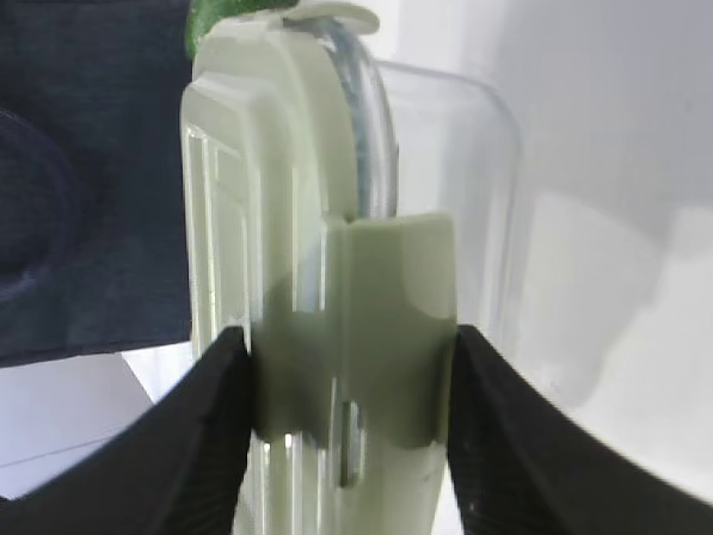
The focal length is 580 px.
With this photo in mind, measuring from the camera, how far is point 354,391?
0.10 meters

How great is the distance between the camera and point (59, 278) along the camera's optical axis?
0.35m

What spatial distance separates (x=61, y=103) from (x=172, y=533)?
0.34 meters

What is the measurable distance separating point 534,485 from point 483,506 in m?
0.03

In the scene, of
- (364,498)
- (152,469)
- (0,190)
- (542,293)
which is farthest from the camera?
(0,190)

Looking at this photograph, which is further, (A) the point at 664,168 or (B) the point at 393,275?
(A) the point at 664,168

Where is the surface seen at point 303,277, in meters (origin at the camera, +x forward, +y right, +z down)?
(0.101, -0.009, 0.002)

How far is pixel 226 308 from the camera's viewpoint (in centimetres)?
14.8

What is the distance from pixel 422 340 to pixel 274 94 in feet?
0.17

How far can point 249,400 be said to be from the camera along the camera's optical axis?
108 millimetres

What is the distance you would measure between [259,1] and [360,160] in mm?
191

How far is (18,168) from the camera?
32.7cm

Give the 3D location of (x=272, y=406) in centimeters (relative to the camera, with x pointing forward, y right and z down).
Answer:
(11.6, -1.6, 2.7)

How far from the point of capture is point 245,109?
10.7cm

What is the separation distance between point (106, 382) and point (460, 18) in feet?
4.31

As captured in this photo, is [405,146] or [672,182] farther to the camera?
[405,146]

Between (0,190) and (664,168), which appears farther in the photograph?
(0,190)

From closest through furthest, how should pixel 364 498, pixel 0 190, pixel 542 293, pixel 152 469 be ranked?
1. pixel 152 469
2. pixel 364 498
3. pixel 542 293
4. pixel 0 190

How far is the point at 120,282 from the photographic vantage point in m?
0.38

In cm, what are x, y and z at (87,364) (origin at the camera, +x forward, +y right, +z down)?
(128.8, -58.3, 21.0)

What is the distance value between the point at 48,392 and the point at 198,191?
128.2cm

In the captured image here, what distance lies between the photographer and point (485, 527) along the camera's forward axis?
9.1 cm

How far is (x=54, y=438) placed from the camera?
4.124 ft
